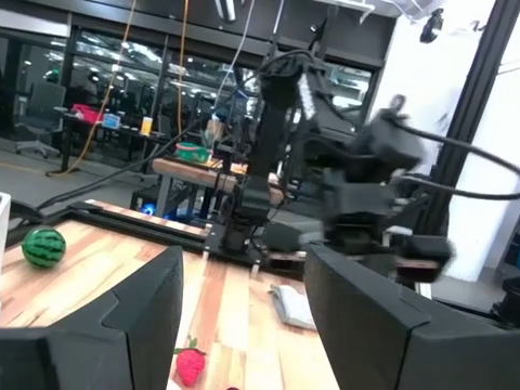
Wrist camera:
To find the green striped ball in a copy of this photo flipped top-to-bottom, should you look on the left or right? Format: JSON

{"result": "left"}

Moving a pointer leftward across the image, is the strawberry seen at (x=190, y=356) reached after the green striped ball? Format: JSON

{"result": "no"}

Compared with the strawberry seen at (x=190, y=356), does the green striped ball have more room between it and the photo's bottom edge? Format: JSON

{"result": "yes"}

